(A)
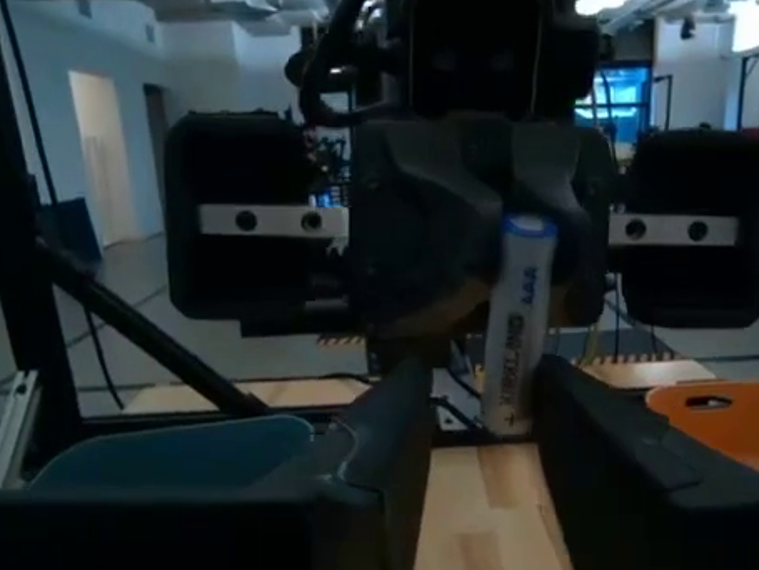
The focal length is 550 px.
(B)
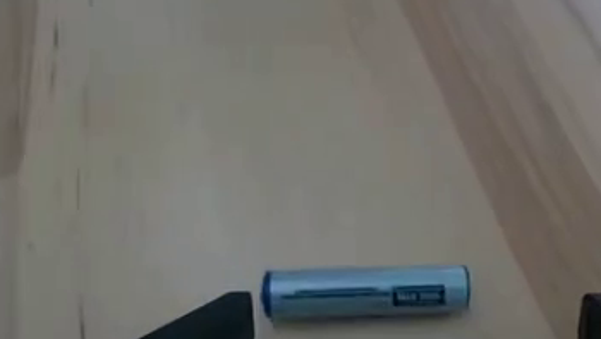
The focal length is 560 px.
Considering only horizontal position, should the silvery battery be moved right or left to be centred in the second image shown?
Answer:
left
